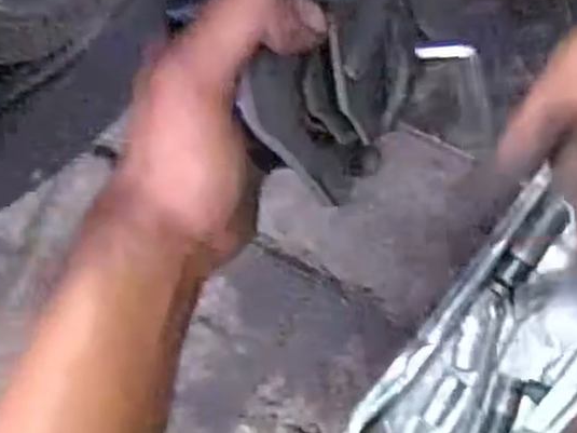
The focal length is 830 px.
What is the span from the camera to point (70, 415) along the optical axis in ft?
0.971

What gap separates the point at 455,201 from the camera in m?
0.641

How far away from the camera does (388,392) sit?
581 mm

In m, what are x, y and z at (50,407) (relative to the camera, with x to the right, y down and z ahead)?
(-0.079, 0.066, 0.293)

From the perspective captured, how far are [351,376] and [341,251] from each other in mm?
98

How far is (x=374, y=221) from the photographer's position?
25.49 inches

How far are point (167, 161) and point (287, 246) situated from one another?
36.3 centimetres

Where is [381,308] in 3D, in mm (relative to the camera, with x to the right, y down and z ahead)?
(74, 72, 640)

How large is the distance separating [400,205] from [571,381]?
0.610 ft

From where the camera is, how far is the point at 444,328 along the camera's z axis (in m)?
0.594

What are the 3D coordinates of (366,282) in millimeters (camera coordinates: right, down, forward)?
(63, 52, 646)

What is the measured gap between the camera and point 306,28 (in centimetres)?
28.8

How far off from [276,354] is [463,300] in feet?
0.504

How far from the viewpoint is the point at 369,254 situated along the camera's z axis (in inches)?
25.50

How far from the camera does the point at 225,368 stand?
652 mm

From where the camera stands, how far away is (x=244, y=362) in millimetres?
651
